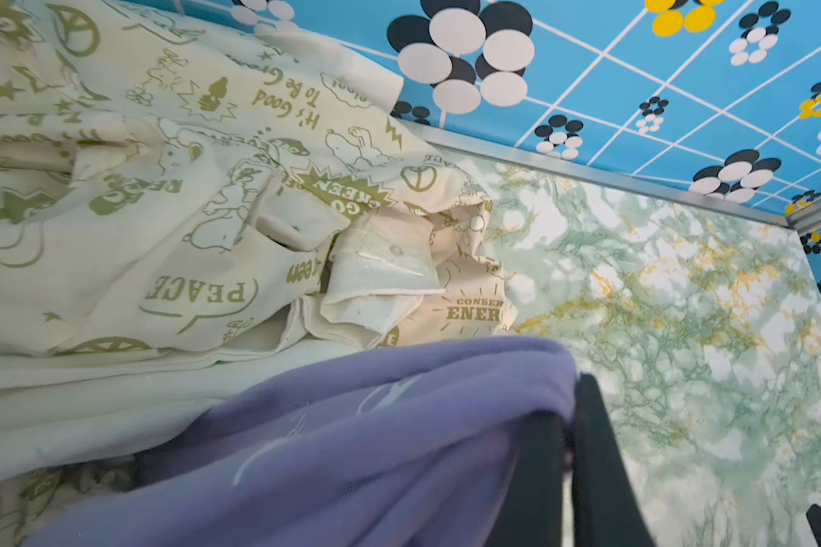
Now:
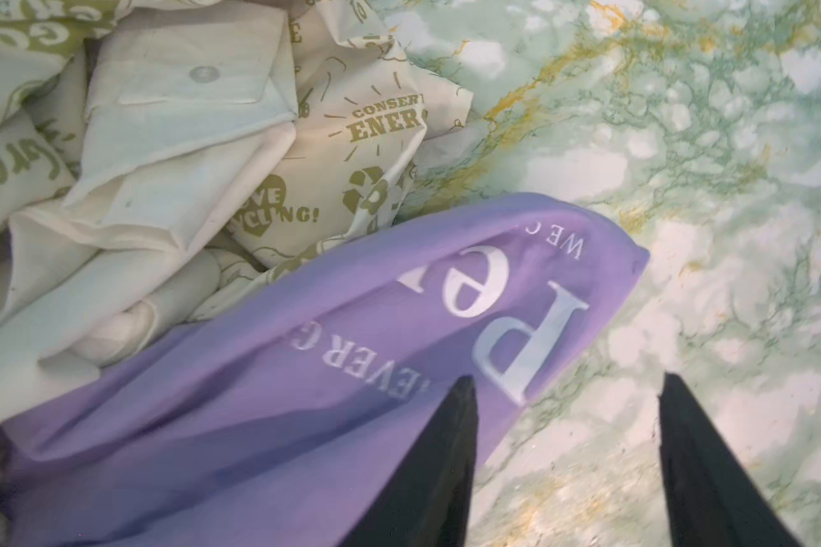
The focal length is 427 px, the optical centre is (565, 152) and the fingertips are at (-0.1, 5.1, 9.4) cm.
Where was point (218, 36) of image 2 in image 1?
[402, 229]
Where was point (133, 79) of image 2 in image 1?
[366, 242]
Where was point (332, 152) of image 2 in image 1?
[432, 322]
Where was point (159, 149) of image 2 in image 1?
[381, 288]
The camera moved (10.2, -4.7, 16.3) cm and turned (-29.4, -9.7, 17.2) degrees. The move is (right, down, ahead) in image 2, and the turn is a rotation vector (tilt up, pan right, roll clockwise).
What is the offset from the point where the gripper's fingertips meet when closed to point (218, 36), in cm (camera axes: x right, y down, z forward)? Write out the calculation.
Same point in image 1: (402, 229)
Lens distortion: small
Without the rotation = (402, 229) rotated by (29.4, 9.7, -17.2) degrees = (475, 42)
Disparity in x = 475 - 218 = 257 px
Pixels from centre = 475 - 565 = -90 px
Depth = (focal length * move right - pixels from centre * move ahead) / disparity = (427 * 10.2 - (-90) * 16.3) / 257 = (4355.4 - (-1467)) / 257 = 5822.4 / 257 = 22.7 cm
Right of the camera: about -18.6 cm
Down from the camera: about -5.7 cm
From the fingertips = (right, down, depth) - fingertips = (-18.6, -5.7, 22.7) - (-0.1, 5.1, 9.4) = (-18.5, -10.8, 13.3) cm
Between the fingers? no
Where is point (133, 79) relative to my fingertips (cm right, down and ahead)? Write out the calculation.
Same point in image 1: (366, 242)
Lens distortion: small
Without the rotation = (366, 242) rotated by (29.4, 9.7, -17.2) degrees = (450, 64)
Disparity in x = 450 - 133 = 317 px
Pixels from centre = 450 - 565 = -115 px
Depth = (focal length * move right - pixels from centre * move ahead) / disparity = (427 * 10.2 - (-115) * 16.3) / 317 = (4355.4 - (-1874.5)) / 317 = 6229.9 / 317 = 19.7 cm
Right of the camera: about -20.1 cm
Down from the camera: about -3.1 cm
From the fingertips = (right, down, depth) - fingertips = (-20.1, -3.1, 19.7) - (-0.1, 5.1, 9.4) = (-20.0, -8.2, 10.3) cm
Between the fingers? no
